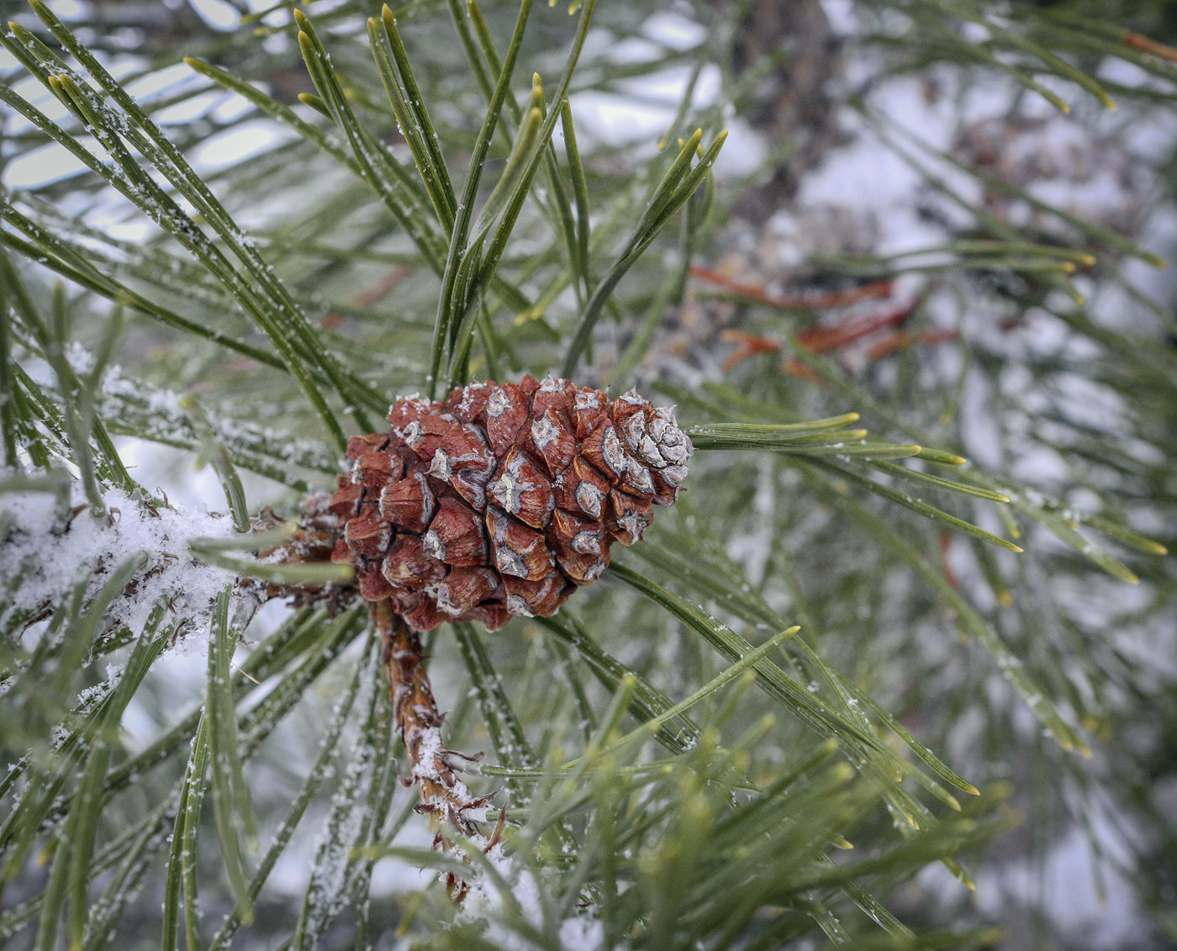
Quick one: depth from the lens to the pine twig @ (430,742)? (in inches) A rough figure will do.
5 inches

